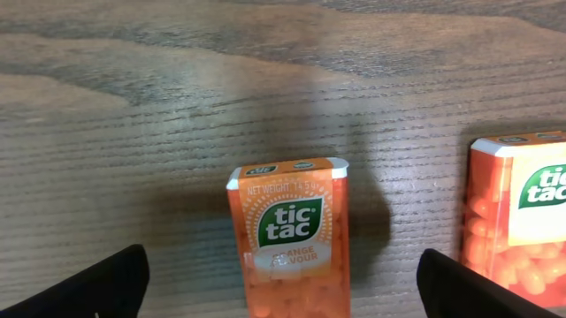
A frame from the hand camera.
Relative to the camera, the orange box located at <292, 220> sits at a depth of 3.7in.
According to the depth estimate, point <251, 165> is 4.1in from the camera.
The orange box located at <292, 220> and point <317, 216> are 0.3in apart.
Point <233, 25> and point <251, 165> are 1.9in apart.
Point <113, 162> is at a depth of 4.1in.
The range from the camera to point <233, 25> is 3.7in.
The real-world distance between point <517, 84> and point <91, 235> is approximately 6.6in.
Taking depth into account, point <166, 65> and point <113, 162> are 1.6in apart.
